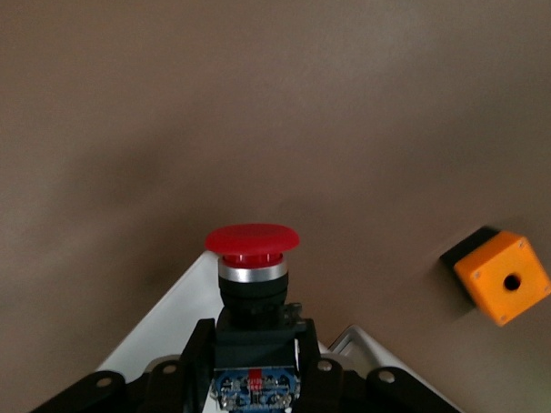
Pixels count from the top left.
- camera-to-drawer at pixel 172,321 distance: 0.273 metres.
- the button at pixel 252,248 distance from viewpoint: 0.136 metres.
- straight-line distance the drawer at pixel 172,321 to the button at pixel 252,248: 0.170 metres.
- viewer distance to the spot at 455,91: 0.404 metres.
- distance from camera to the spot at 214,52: 0.378 metres.
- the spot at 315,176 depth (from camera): 0.408 metres.
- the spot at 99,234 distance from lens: 0.400 metres.
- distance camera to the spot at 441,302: 0.447 metres.
